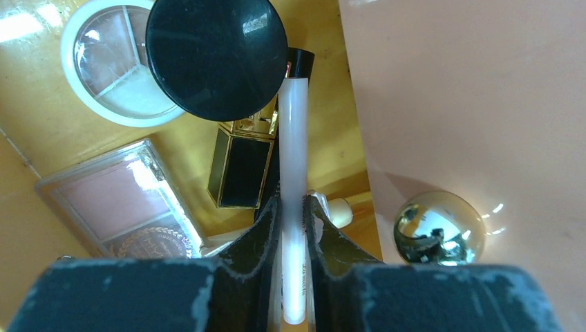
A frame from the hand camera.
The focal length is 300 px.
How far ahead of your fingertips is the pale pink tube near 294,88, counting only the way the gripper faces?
About 2.1 centimetres, forward only.

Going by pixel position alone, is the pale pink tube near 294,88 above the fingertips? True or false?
True.

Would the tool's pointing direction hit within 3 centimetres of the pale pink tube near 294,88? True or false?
False

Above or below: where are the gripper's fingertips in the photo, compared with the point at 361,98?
In the photo, the gripper's fingertips are below the point at 361,98.

